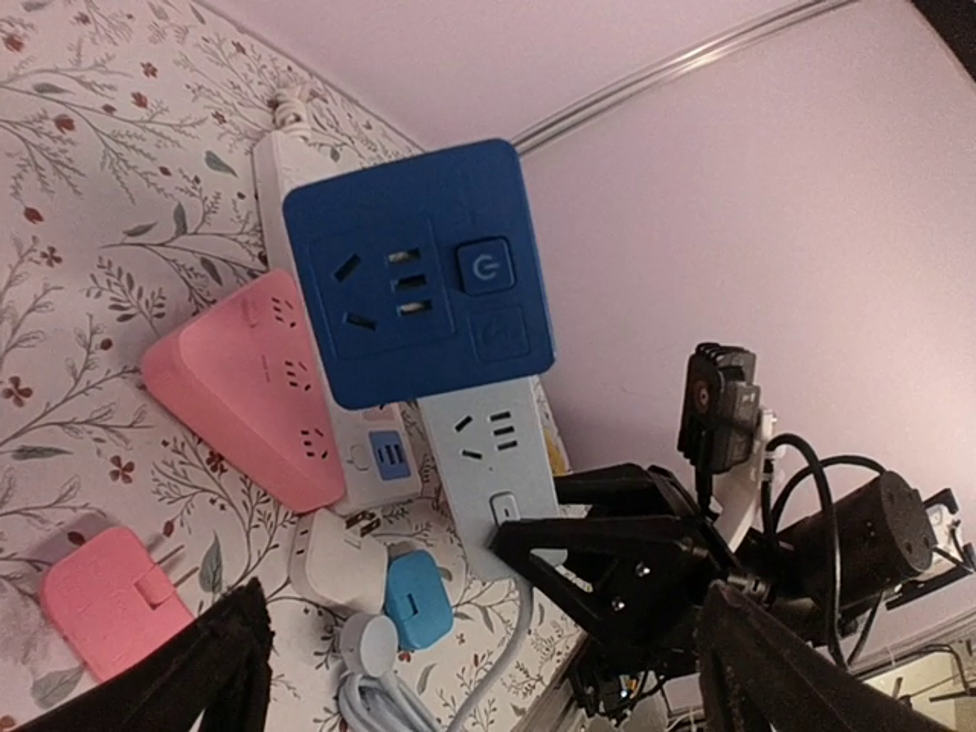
<question>If the gripper swept sideways toward the white plug at pixel <337, 565>, which of its sides, left or right, would the gripper reach first, as seen from the camera?</question>
<answer>right</answer>
<question>Looking through the wrist camera, on which side of the gripper would you not find the white plug at pixel <337, 565>: left or right?</question>
<answer>right</answer>
<question>Scanning this photo from top to bottom, which of the white plug at pixel <337, 565> or the white power strip at pixel <485, 435> do you reach last?</question>
<answer>the white plug</answer>
